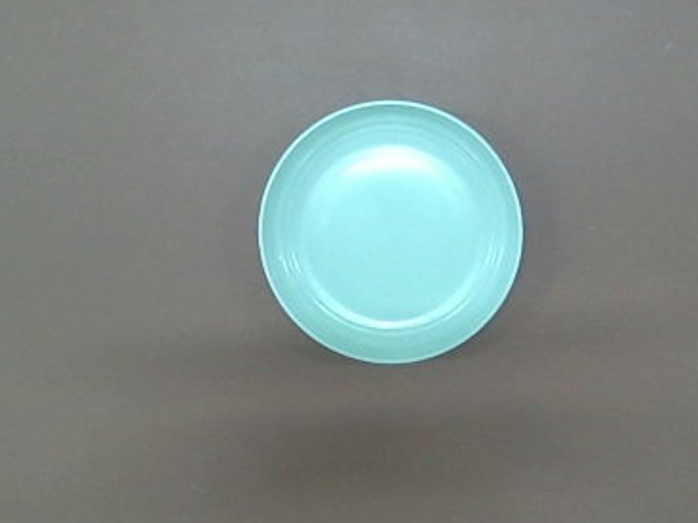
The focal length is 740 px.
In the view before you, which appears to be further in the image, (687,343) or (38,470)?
(38,470)

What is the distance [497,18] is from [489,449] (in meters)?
0.339

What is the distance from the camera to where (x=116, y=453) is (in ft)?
2.005

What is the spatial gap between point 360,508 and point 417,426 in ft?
0.277

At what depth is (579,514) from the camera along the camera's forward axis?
1.946ft

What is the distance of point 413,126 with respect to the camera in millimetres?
554

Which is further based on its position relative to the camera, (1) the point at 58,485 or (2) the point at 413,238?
(1) the point at 58,485

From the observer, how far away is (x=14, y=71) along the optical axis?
22.79 inches

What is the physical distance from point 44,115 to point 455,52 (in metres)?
0.318

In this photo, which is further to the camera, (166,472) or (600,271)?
(166,472)

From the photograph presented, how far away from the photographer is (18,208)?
1.941 feet

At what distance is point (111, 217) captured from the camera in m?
0.588

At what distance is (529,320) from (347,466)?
19.0 centimetres

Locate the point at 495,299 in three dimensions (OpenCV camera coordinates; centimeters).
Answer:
(11.2, 2.9, 55.3)

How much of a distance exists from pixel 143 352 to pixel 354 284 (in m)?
0.179

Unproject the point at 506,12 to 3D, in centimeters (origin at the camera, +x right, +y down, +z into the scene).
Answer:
(12.0, -18.8, 55.1)

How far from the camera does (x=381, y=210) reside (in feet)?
1.867

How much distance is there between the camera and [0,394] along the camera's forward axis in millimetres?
611

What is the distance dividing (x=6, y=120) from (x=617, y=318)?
0.500 m

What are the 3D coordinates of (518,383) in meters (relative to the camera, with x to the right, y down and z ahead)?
(0.137, 0.098, 0.584)

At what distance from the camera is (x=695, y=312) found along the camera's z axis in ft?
1.865
